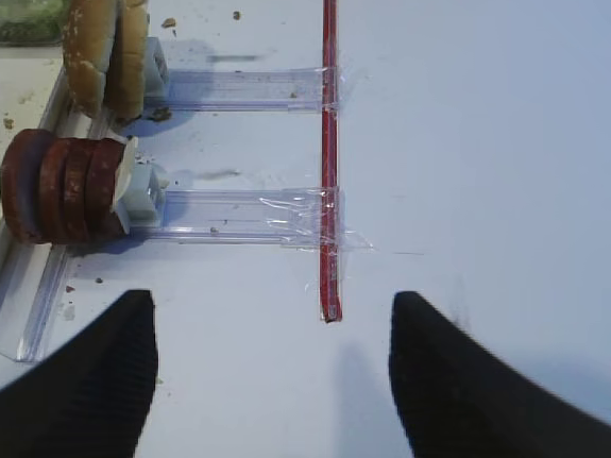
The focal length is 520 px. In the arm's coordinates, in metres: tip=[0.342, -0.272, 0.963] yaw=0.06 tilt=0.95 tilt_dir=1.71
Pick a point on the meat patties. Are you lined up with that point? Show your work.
Meat patties: at (58, 187)
Going straight down, the gripper lands at: (306, 426)
Offset right in the image ~ -0.116 m
Offset up in the image ~ 0.103 m
Image right, in the arm's axes = (cos(yaw), sin(yaw)) = (cos(0.06), sin(0.06)) = (0.998, 0.060)
Image up, in the arm's axes = (-sin(yaw), cos(yaw)) = (-0.060, 0.998)
Move = offset right * image right + offset up * image up = -0.116 * (0.998, 0.060) + 0.103 * (-0.060, 0.998) = (-0.122, 0.096) m
New position = tip + move = (0.342, -0.272) + (-0.122, 0.096) = (0.220, -0.176) m
Length of the move = sqrt((-0.122)**2 + 0.096**2) = 0.155 m
Lined up (within 0.02 m)? 0.155 >= 0.02, so no
